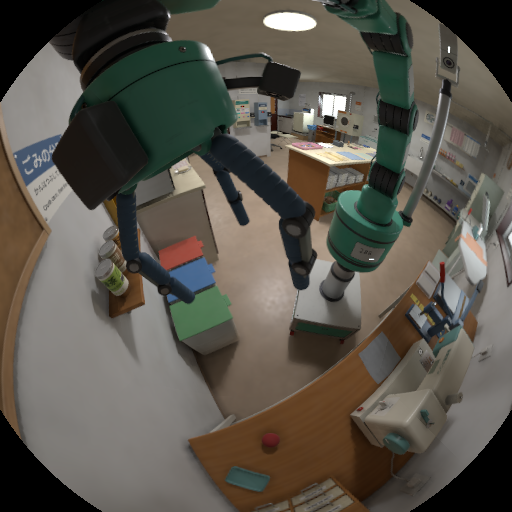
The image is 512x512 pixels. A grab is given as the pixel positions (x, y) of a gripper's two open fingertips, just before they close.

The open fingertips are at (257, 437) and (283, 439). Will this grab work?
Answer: Yes

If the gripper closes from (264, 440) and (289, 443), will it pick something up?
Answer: No

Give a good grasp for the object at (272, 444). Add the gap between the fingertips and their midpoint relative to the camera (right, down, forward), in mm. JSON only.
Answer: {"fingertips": [[259, 440], [282, 437]], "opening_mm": 74, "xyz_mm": [46, 573, 351]}

